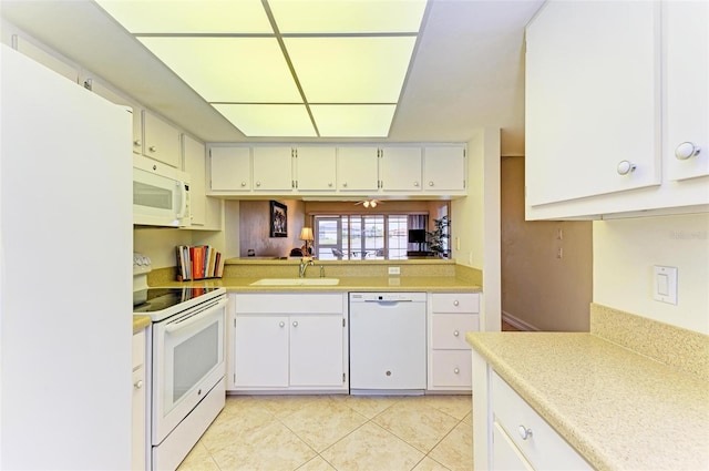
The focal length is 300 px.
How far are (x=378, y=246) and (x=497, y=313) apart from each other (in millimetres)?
5959

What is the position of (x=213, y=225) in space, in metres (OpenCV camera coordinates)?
(-1.28, -0.09, 2.73)

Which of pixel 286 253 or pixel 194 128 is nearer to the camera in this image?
pixel 194 128

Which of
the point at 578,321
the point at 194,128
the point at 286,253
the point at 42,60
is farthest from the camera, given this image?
the point at 286,253

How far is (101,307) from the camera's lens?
3.07 feet

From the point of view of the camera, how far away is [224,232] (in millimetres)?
2885

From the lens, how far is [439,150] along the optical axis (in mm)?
2600

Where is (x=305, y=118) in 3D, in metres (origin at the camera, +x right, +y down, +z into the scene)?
(-0.34, -0.82, 2.12)

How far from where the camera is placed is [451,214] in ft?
9.85

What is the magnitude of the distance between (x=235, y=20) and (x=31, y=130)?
31.4 inches

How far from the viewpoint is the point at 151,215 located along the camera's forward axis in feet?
5.41

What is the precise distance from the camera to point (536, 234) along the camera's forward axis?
350 cm

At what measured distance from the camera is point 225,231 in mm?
2900

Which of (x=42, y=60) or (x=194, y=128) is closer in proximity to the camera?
(x=42, y=60)

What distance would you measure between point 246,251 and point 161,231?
42.7 inches

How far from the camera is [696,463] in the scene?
52 centimetres

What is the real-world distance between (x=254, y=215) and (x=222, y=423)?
89.4 inches

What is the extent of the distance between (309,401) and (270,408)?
282mm

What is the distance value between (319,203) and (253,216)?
15.0 feet

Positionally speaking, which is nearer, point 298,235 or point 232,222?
point 232,222

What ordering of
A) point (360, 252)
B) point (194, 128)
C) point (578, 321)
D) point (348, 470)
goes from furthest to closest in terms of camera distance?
point (360, 252) → point (578, 321) → point (194, 128) → point (348, 470)

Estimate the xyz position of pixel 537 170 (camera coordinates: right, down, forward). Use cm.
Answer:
(65, -23, 107)

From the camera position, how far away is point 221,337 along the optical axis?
2172 millimetres
